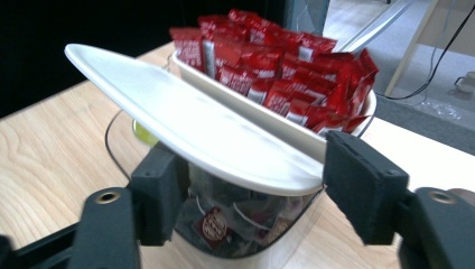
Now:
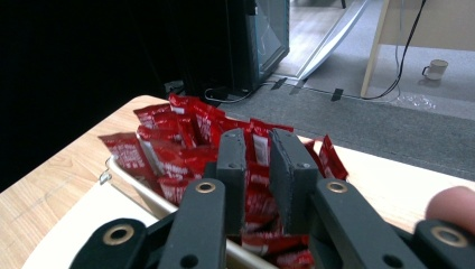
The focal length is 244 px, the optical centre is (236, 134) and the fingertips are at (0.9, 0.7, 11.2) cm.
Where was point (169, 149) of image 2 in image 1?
[229, 46]
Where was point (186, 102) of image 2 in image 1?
[245, 17]
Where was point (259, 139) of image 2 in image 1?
[304, 50]
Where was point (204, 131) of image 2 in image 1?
[256, 43]
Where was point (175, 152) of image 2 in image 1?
[234, 49]
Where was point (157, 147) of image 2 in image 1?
[217, 45]
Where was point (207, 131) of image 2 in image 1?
[260, 43]
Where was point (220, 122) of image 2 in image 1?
[274, 34]
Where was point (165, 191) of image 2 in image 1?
[222, 78]
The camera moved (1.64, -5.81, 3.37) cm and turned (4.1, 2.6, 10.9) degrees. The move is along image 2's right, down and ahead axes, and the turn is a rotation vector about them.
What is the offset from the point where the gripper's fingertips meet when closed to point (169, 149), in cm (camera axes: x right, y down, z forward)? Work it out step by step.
Match in image 1: (229, 46)
Lens distortion: small
Without the rotation = (229, 46) rotated by (-4.1, -2.6, -10.9) degrees = (204, 69)
Disparity in y = 69 - 149 = -80 px
Pixels from centre = 69 - 134 = -65 px
Depth = (focal length * move down - pixels from centre * move ahead) / disparity = (244 * (-5.81) - (-65) * 3.37) / (-80) = (-1417.64 - (-219.05)) / (-80) = -1198.59 / (-80) = 15.0 cm
Right of the camera = (x - centre x) * depth / focal length = (169 - 236) * 15.0 / 244 = -4.1 cm
Down from the camera = (y - centre y) * depth / focal length = (149 - 134) * 15.0 / 244 = 0.9 cm
Offset = (right, down, depth) - fingertips = (-4.1, 0.9, 15.0) - (0.9, 0.7, 11.2) = (-5.0, 0.2, 3.8) cm
Is that point where the fingertips would close? no
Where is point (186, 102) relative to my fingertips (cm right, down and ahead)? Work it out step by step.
Match in image 1: (245, 17)
Lens distortion: small
Without the rotation = (245, 17) rotated by (-4.1, -2.6, -10.9) degrees = (214, 39)
Disparity in y = 39 - 102 = -63 px
Pixels from centre = 39 - 134 = -95 px
Depth = (focal length * move down - pixels from centre * move ahead) / disparity = (244 * (-5.81) - (-95) * 3.37) / (-63) = (-1417.64 - (-320.15)) / (-63) = -1097.49 / (-63) = 17.4 cm
Right of the camera = (x - centre x) * depth / focal length = (186 - 236) * 17.4 / 244 = -3.6 cm
Down from the camera = (y - centre y) * depth / focal length = (102 - 134) * 17.4 / 244 = -2.3 cm
Offset = (right, down, depth) - fingertips = (-3.6, -2.3, 17.4) - (0.9, 0.7, 11.2) = (-4.5, -3.0, 6.2) cm
Is that point where the fingertips would close? no
